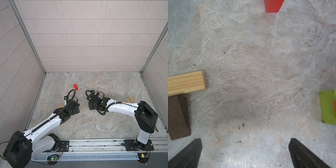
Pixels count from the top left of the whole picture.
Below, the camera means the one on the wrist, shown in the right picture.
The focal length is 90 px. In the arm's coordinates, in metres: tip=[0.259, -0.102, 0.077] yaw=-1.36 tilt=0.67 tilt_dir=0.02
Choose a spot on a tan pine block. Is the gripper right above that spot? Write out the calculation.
Tan pine block: at (184, 83)
Spot straight below the gripper: (238, 128)
Gap right in the image ~ -0.089 m
Gap up in the image ~ 0.069 m
Image right, in the arm's axes = (cos(yaw), sin(yaw)) = (cos(-1.36), sin(-1.36)) = (0.209, -0.978)
Image up, in the arm's axes = (-sin(yaw), cos(yaw)) = (0.978, 0.209)
Move = gap right * image right + gap up * image up = -0.089 * (0.209, -0.978) + 0.069 * (0.978, 0.209) = (0.049, 0.101) m
Target = tip + move = (0.259, -0.102) + (0.049, 0.101) = (0.308, -0.001) m
Distance to move = sqrt(0.049**2 + 0.101**2) = 0.112 m
Lined up (within 0.02 m)? 0.112 >= 0.02, so no
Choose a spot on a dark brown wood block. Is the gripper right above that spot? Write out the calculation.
Dark brown wood block: at (174, 117)
Spot straight below the gripper: (238, 128)
Gap right in the image ~ -0.099 m
Gap up in the image ~ 0.020 m
Image right, in the arm's axes = (cos(yaw), sin(yaw)) = (cos(-1.36), sin(-1.36)) = (0.209, -0.978)
Image up, in the arm's axes = (-sin(yaw), cos(yaw)) = (0.978, 0.209)
Move = gap right * image right + gap up * image up = -0.099 * (0.209, -0.978) + 0.020 * (0.978, 0.209) = (-0.001, 0.101) m
Target = tip + move = (0.259, -0.102) + (-0.001, 0.101) = (0.258, -0.001) m
Distance to move = sqrt((-0.001)**2 + 0.101**2) = 0.101 m
Lined up (within 0.02 m)? 0.101 >= 0.02, so no
